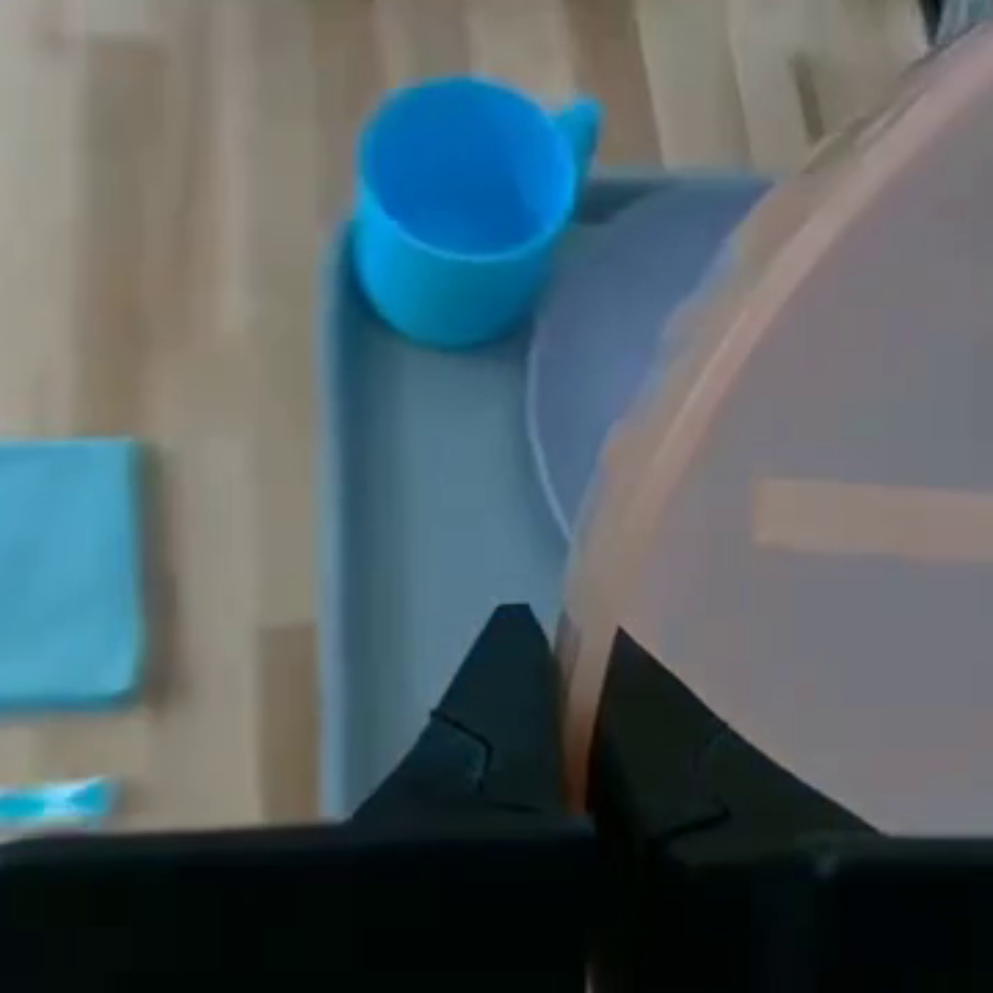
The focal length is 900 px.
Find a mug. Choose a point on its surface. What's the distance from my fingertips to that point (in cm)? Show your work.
Where the fingertips would meet: at (574, 660), depth ≈ 11.0 cm
Mug: at (470, 161), depth ≈ 39.8 cm
Forward = object depth - fingertip depth = 39.8 - 11.0 = 28.8 cm
Right of the fingertips ≈ -2.0 cm
Down from the fingertips ≈ -17.2 cm
Total distance = √(forward² + right² + down²) = √(28.8² + (-2.0)² + (-17.2)²) = 33.6 cm
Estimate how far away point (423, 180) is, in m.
0.399
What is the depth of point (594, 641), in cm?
8.9
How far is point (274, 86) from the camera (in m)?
0.464
